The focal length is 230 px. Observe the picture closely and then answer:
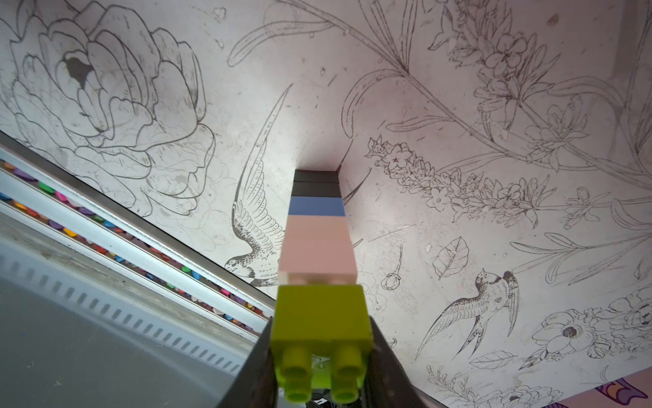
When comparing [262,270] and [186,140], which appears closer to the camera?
[186,140]

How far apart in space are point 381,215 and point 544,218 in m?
0.143

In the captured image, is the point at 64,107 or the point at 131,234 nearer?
the point at 64,107

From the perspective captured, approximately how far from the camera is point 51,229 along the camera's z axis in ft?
0.618

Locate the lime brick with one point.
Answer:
(321, 310)

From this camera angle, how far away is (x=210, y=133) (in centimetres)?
15.8

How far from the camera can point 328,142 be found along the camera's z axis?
16.3cm

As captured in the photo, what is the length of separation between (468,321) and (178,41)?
1.163 ft

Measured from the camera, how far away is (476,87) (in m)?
0.148

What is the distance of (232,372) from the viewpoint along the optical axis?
0.289 m

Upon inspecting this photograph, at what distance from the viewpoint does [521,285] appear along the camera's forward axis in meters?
0.235

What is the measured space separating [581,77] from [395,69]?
121 millimetres

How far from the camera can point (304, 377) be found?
6.1 centimetres

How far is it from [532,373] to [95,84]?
21.71 inches

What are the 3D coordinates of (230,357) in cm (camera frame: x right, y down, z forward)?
(-10.8, 17.6, 27.4)

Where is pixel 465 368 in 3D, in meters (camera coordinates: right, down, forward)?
(0.194, 0.211, 0.307)

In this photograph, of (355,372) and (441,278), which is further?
(441,278)

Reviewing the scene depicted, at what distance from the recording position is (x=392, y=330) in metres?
0.264
